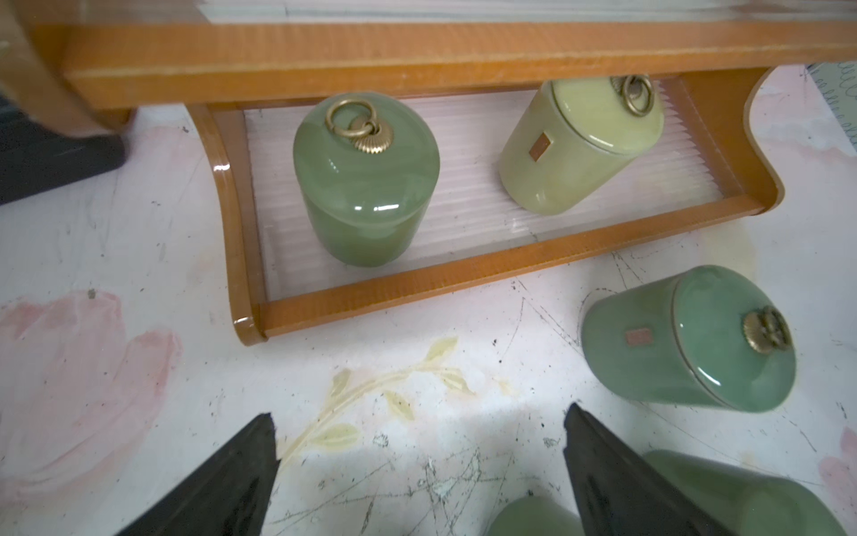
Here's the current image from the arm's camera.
Find the left/right offset of the sage-green tea canister located at <367, 157> relative to the tips of the gripper. Roughly is fine. Tell me briefly.
26 millimetres left, approximately.
left/right + up/down from the tool axis to the green canister located at <760, 505>
Roughly is fine. Tell me briefly.
173 millimetres right and 86 millimetres down in the gripper's frame.
What forward distance along the tool axis separates the fingertips from the olive canister located at <590, 123>? Roughly is fine. Tell me briefly.
Approx. 131 millimetres.
Say the depth of the green canister located at <760, 505>. Roughly is fine. Tell me briefly.
Depth: 154 millimetres.
